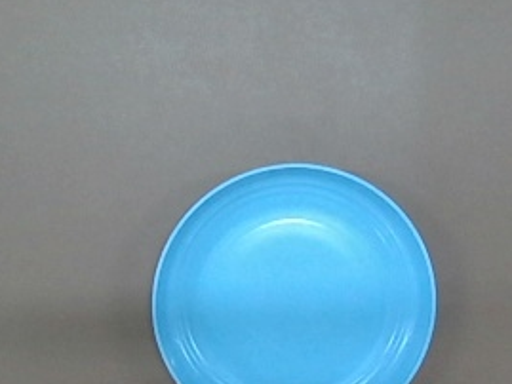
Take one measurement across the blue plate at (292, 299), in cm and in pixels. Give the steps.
Physical size ≈ 19.7 cm
Opposite edges: (153, 302), (434, 302)
Apparent size = 434 - 153 = 281 px
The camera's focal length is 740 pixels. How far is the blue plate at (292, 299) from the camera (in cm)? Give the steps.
Distance from the camera = focal length * physical size / apparent size = 740 * 19.7 / 281 = 51.9 cm
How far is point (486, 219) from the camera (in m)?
0.534
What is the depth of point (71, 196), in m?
0.518
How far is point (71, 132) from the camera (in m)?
0.511
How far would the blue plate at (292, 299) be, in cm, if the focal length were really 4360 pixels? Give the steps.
Distance from the camera = focal length * physical size / apparent size = 4360 * 19.7 / 281 = 305.7 cm
